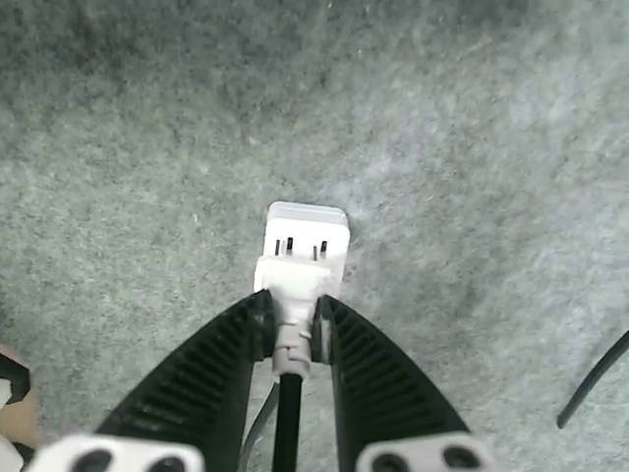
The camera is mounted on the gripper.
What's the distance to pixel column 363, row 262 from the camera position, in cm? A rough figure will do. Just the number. 18
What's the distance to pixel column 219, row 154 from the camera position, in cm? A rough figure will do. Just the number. 16
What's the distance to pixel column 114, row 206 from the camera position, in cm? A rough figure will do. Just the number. 17
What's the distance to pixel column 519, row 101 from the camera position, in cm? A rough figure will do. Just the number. 16
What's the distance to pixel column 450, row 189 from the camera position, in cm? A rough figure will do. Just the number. 17
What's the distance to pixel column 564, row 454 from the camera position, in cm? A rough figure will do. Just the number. 24
